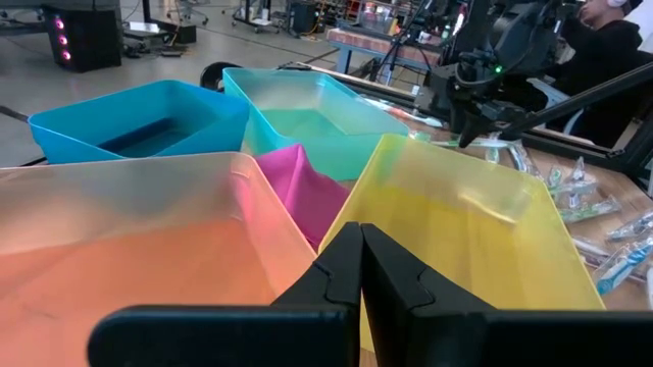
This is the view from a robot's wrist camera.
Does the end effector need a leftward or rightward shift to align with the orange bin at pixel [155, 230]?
left
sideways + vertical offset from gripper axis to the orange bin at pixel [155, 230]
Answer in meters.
left by 0.179 meters, down by 0.095 meters
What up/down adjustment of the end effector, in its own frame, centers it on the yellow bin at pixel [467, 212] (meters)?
down by 0.135 meters
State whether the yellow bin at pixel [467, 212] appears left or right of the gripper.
right
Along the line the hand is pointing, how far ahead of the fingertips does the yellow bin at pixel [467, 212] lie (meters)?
about 0.323 meters
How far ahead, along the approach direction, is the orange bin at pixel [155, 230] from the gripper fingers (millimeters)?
about 189 millimeters
